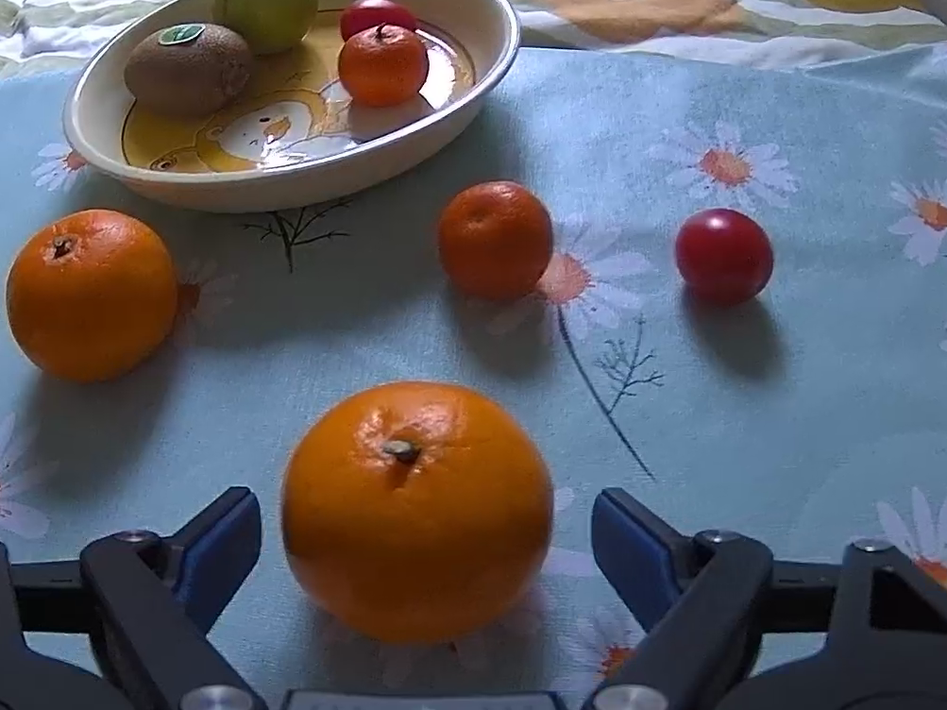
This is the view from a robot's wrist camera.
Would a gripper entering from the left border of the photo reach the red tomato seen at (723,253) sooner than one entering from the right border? no
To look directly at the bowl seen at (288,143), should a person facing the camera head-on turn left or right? right
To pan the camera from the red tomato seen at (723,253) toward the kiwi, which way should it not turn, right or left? right
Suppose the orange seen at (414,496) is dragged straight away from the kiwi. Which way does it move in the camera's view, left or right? right
